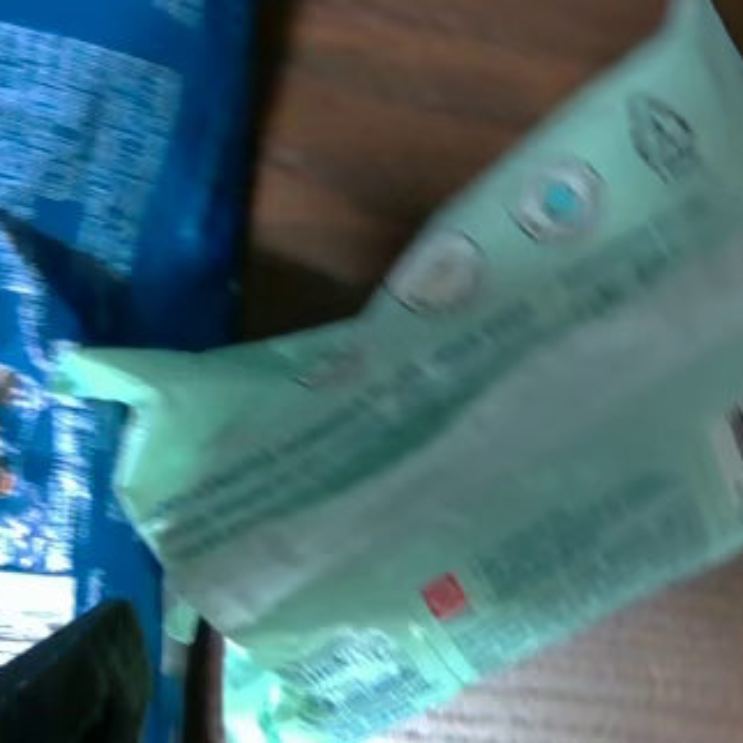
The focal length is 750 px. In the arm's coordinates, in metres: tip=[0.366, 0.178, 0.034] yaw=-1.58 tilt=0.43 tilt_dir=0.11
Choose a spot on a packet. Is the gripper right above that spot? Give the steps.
Packet: at (425, 478)
Spot straight below the gripper: (458, 633)
Gap right in the picture ~ -0.004 m
Gap up in the picture ~ 0.021 m
Picture right, in the arm's axes = (cos(yaw), sin(yaw)) = (cos(-1.58), sin(-1.58)) = (-0.009, -1.000)
Picture up, in the arm's axes = (-sin(yaw), cos(yaw)) = (1.000, -0.009)
Move = gap right * picture right + gap up * picture up = -0.004 * (-0.009, -1.000) + 0.021 * (1.000, -0.009) = (0.021, 0.004) m
New position = tip + move = (0.366, 0.178) + (0.021, 0.004) = (0.387, 0.182) m
Distance to move = sqrt(0.021**2 + 0.004**2) = 0.021 m
Lined up (within 0.02 m)? 0.021 >= 0.02, so no
